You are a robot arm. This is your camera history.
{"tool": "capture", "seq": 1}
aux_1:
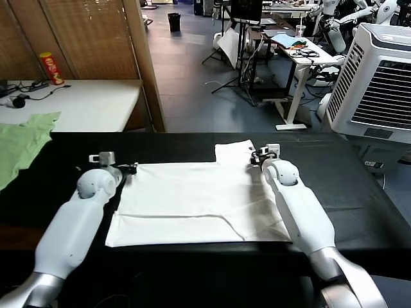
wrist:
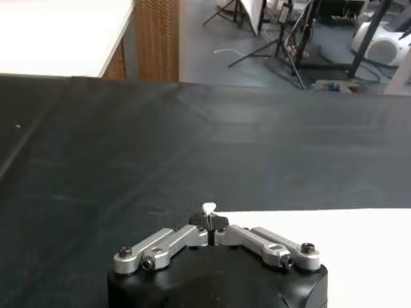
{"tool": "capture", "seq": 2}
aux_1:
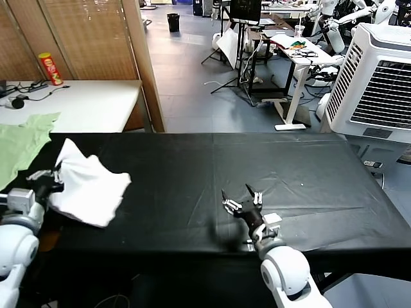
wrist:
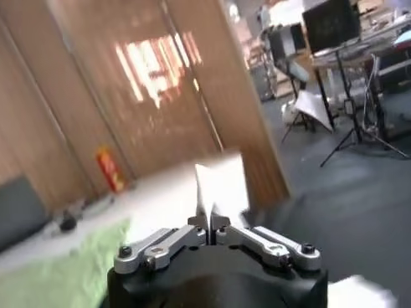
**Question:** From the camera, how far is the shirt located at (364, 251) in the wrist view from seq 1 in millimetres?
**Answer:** 216 mm

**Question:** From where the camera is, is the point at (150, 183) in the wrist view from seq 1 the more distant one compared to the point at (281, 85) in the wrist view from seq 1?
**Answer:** no

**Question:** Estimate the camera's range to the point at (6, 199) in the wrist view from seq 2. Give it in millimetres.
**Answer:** 1086 mm

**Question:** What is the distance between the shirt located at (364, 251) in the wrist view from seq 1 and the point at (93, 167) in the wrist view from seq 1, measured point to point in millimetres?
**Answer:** 241 mm

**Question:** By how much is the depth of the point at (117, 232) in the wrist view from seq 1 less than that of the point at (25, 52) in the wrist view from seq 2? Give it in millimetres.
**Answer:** 1114 mm

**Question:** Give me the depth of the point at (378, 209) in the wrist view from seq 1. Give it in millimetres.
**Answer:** 248 mm

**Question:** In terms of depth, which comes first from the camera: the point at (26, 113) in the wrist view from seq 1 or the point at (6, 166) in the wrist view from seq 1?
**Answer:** the point at (6, 166) in the wrist view from seq 1

